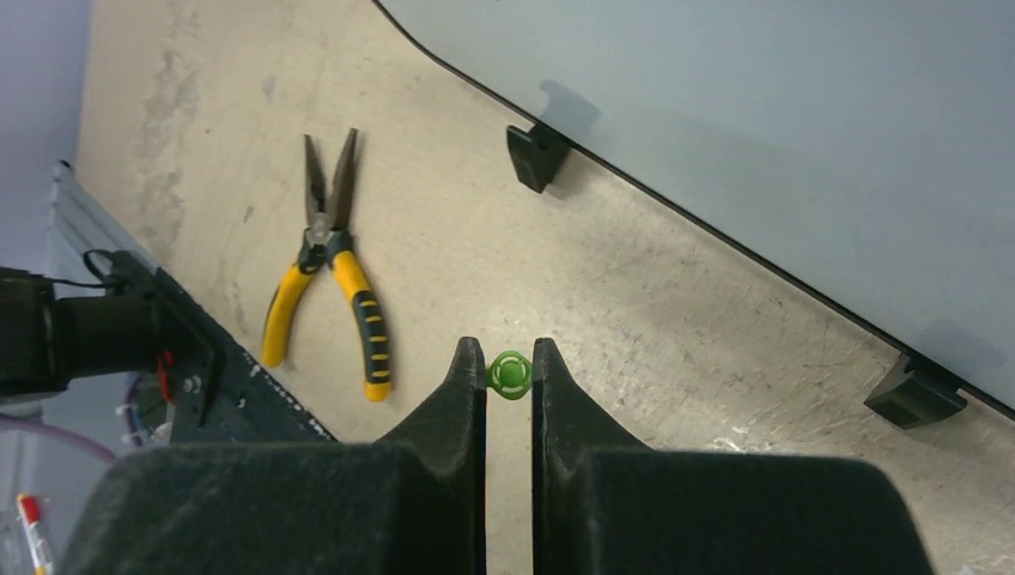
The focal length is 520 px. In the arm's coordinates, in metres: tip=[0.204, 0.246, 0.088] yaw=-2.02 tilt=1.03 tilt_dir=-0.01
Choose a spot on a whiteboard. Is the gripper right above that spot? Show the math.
Whiteboard: at (808, 119)
Going straight down, the gripper lands at: (621, 371)
Gap right in the image ≈ 0.071 m
Gap up in the image ≈ 0.086 m
Image right, in the arm's axes = (cos(yaw), sin(yaw)) = (cos(-2.02), sin(-2.02)) = (-0.434, -0.901)
Image up, in the arm's axes = (-sin(yaw), cos(yaw)) = (0.901, -0.434)
Move = gap right * image right + gap up * image up = 0.071 * (-0.434, -0.901) + 0.086 * (0.901, -0.434) = (0.047, -0.101) m
Goal = tip + move = (0.204, 0.246) + (0.047, -0.101) = (0.251, 0.145) m
Length of the move = sqrt(0.047^2 + (-0.101)^2) = 0.111 m
Lined up (within 0.02 m)? 0.111 >= 0.02, so no
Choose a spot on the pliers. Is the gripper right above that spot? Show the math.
Pliers: at (326, 248)
Going straight down, the gripper lands at: (621, 371)
Gap right in the image ≈ -0.171 m
Gap up in the image ≈ 0.064 m
Image right, in the arm's axes = (cos(yaw), sin(yaw)) = (cos(-2.02), sin(-2.02)) = (-0.434, -0.901)
Image up, in the arm's axes = (-sin(yaw), cos(yaw)) = (0.901, -0.434)
Move = gap right * image right + gap up * image up = -0.171 * (-0.434, -0.901) + 0.064 * (0.901, -0.434) = (0.132, 0.126) m
Goal = tip + move = (0.204, 0.246) + (0.132, 0.126) = (0.336, 0.372) m
Length of the move = sqrt(0.132^2 + 0.126^2) = 0.182 m
Lined up (within 0.02 m)? 0.182 >= 0.02, so no
